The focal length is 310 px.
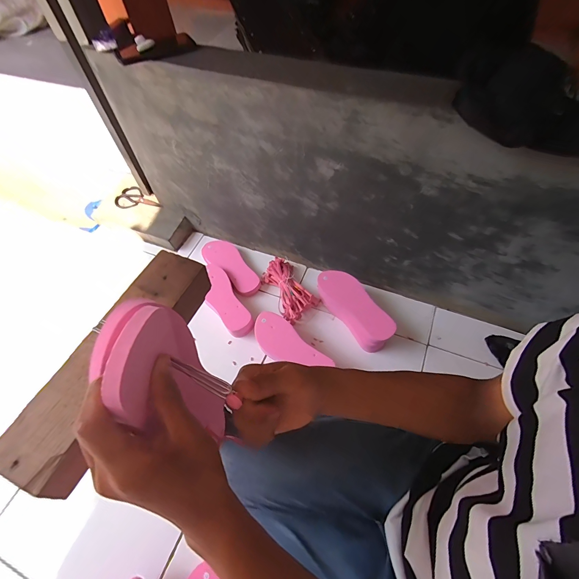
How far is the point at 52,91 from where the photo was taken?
1585 mm

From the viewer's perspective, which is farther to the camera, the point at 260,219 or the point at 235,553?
the point at 260,219

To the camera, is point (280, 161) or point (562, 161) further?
point (280, 161)

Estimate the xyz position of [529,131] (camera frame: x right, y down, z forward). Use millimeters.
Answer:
(355, -233, 459)

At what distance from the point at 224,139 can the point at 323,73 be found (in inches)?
10.16

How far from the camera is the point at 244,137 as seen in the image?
70.6cm

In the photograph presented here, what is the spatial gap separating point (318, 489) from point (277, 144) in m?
0.655

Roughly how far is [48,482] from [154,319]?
141 mm

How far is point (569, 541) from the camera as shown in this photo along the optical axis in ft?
0.577

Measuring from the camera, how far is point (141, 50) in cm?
63.6

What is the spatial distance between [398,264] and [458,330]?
241 mm

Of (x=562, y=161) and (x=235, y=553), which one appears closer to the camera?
(x=235, y=553)

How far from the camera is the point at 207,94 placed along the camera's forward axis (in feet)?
2.164

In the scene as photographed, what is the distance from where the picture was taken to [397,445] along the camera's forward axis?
1.397 ft

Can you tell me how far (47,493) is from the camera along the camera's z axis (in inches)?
8.73

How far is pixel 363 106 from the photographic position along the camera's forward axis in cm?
54.7

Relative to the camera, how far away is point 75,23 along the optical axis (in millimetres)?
662

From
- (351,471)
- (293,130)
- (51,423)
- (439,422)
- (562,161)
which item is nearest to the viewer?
(51,423)

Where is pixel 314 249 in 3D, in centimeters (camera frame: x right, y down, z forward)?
(7.3, -11.9, 91.7)

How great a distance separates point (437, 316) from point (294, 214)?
48.2cm

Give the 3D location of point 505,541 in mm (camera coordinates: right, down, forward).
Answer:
(163, 190, 234)

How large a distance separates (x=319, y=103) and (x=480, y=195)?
1.140 ft

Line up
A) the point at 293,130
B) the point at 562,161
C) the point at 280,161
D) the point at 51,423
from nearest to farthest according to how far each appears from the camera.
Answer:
the point at 51,423
the point at 562,161
the point at 293,130
the point at 280,161
